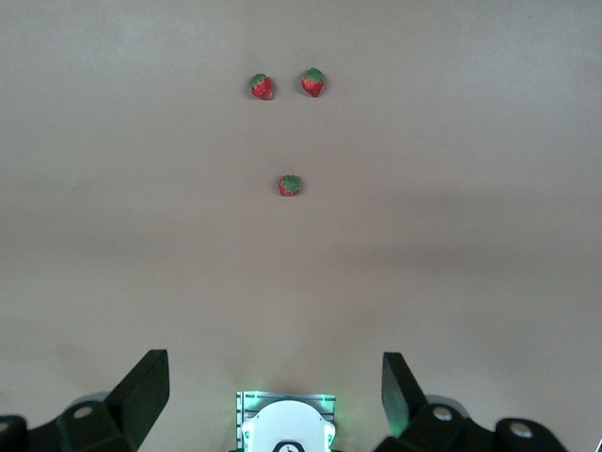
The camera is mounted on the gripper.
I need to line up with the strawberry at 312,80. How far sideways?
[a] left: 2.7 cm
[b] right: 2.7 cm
[b]

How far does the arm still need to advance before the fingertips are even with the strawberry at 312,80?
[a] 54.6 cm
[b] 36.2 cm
[b]

